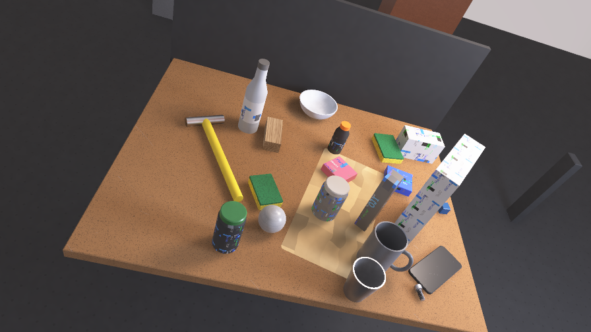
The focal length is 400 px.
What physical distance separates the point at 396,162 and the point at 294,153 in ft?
1.115

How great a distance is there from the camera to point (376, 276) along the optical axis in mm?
880

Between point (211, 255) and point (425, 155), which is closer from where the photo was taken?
point (211, 255)

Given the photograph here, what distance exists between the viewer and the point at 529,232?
8.355 feet

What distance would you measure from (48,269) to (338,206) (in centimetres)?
128.3

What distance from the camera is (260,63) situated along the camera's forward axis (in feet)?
3.391

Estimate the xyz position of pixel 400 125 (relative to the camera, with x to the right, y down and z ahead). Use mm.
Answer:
(380, -147, 1437)

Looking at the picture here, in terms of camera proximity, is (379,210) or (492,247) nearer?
(379,210)

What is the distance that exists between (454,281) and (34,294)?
1494mm

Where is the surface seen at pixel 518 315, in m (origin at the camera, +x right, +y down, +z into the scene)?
(1.161, 0.783, 2.064)

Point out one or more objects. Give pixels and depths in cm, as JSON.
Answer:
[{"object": "bowl", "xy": [317, 104], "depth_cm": 136.9}, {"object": "jar", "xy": [330, 198], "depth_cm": 96.2}, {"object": "box", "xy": [378, 199], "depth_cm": 96.3}]

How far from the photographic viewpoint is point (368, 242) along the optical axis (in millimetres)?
927

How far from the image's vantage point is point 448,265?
3.385ft

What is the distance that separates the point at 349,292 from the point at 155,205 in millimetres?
487

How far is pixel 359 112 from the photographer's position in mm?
1424

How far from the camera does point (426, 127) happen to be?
1.470 m

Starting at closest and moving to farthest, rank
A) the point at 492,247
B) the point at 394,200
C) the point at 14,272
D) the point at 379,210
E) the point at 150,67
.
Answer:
the point at 379,210, the point at 394,200, the point at 14,272, the point at 492,247, the point at 150,67

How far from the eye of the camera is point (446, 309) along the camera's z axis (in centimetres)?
94.8
